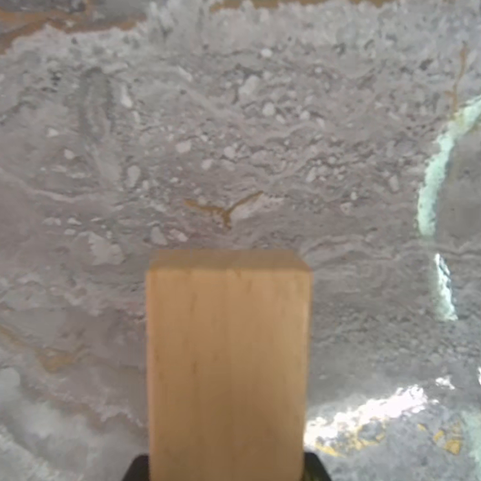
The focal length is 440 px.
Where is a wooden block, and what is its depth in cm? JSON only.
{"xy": [225, 300], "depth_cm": 7.6}
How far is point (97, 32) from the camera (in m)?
0.11
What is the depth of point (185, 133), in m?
0.12
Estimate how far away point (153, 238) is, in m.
0.12
